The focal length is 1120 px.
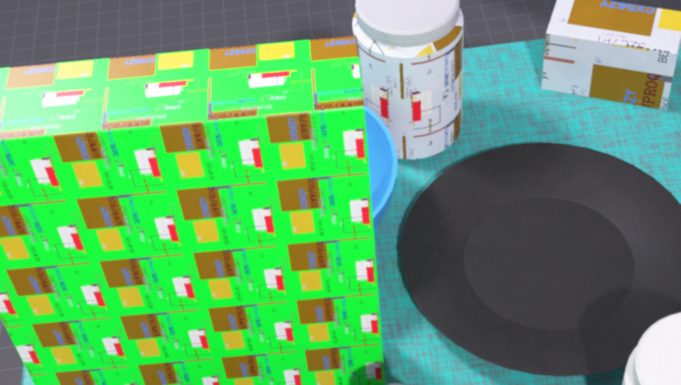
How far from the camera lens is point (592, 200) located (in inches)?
32.22

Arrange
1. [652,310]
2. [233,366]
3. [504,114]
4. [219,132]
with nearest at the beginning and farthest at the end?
[219,132] < [233,366] < [652,310] < [504,114]

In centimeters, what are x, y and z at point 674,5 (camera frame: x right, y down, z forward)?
(61.8, -34.7, 206.9)

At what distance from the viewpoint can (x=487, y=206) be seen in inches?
32.37

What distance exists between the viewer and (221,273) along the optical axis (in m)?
0.614

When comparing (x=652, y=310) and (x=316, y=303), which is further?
(x=652, y=310)

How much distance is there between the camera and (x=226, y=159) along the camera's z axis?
54.7cm

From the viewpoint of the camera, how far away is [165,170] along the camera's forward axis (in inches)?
21.67

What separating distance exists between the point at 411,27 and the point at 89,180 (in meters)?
0.300

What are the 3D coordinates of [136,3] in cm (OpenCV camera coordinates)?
(-39.8, -37.0, 218.4)

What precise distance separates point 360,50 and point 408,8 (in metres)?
0.046

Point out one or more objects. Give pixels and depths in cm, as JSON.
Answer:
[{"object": "plate", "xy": [544, 257], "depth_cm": 78.9}, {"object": "jar", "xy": [413, 70], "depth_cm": 79.1}, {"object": "box", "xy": [612, 51], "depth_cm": 85.7}]

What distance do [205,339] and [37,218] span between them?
137 millimetres

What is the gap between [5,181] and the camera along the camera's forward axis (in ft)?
1.803

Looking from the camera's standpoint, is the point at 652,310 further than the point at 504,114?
No

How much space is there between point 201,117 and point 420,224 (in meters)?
0.306

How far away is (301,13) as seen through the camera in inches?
83.82

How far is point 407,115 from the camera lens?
2.706 ft
